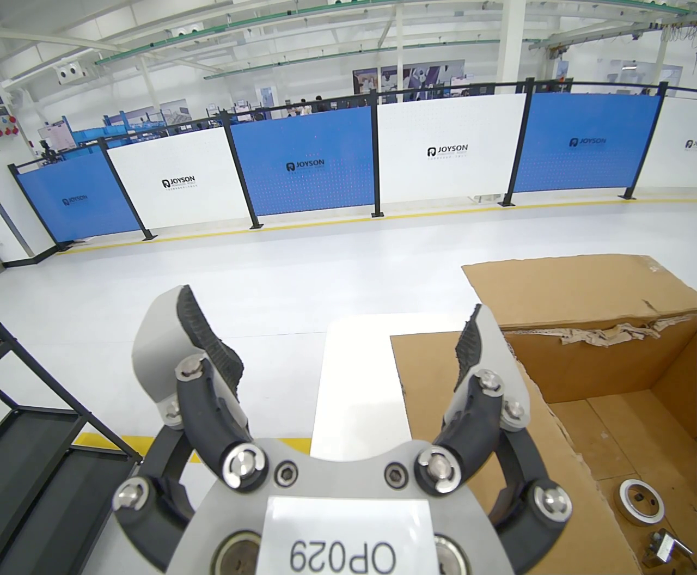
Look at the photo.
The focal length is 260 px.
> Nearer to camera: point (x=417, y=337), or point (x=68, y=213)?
point (x=417, y=337)
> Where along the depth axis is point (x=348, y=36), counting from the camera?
approximately 7.06 metres
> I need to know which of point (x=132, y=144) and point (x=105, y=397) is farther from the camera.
point (x=132, y=144)
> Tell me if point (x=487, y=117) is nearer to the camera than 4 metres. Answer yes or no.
yes
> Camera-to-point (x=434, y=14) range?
approximately 6.62 metres
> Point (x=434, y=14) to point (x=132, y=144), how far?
approximately 8.81 metres
